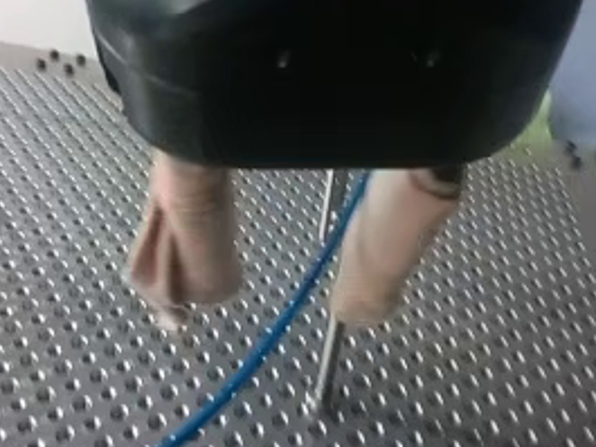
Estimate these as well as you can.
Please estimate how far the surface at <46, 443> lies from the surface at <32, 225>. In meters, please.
about 0.187 meters
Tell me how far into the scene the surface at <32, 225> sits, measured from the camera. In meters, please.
about 0.468 meters
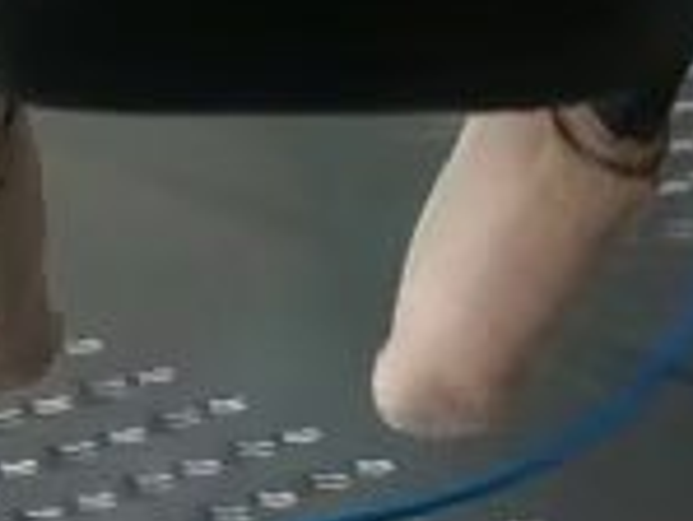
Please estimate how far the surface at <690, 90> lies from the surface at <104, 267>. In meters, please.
about 0.223 meters
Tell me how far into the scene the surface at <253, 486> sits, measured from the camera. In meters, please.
about 0.346 meters
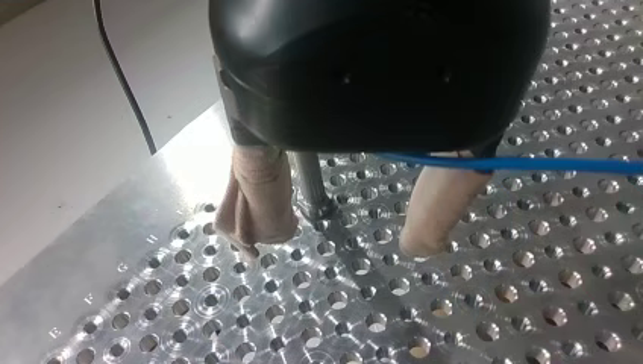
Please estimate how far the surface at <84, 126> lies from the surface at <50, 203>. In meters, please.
about 0.298 meters
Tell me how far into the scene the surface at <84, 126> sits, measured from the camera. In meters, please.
about 1.398 meters
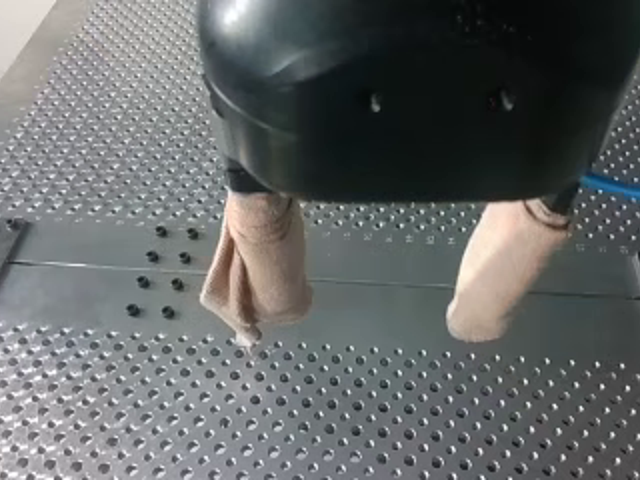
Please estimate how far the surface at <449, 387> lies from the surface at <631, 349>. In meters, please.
about 0.161 meters
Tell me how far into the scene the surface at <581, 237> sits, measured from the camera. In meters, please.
about 0.578 meters
